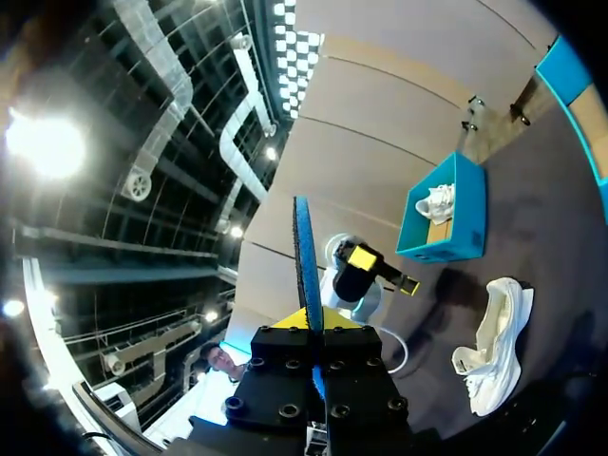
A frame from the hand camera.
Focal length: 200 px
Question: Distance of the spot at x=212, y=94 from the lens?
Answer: 12.6 ft

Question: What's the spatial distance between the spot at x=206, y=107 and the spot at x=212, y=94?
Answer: 1.3 ft

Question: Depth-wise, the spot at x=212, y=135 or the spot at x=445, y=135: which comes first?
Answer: The spot at x=445, y=135

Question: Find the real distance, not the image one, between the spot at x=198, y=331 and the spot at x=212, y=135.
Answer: 22.4 ft

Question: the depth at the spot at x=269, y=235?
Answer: 5.9 ft

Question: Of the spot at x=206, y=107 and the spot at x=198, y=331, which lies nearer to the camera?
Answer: The spot at x=206, y=107

